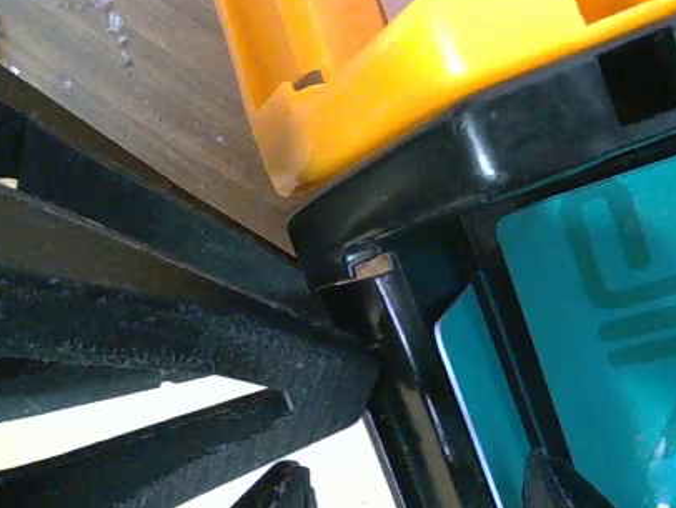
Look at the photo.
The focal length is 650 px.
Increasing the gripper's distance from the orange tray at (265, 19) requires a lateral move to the right.
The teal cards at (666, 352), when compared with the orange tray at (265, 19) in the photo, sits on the right.
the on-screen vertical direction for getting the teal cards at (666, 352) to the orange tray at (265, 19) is up
